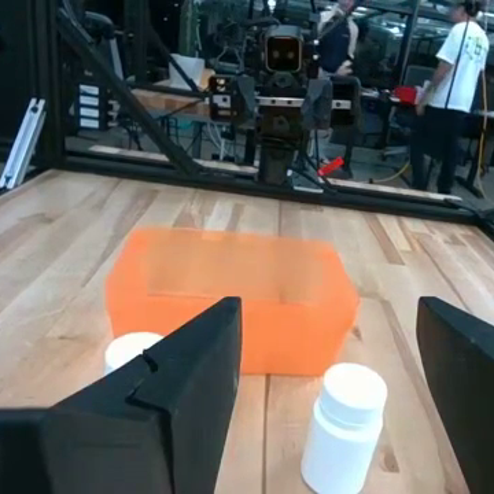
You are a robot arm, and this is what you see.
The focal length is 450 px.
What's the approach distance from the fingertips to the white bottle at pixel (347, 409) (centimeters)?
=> ~9.1 cm
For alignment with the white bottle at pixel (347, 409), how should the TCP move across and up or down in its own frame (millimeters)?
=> right 15 mm; down 105 mm
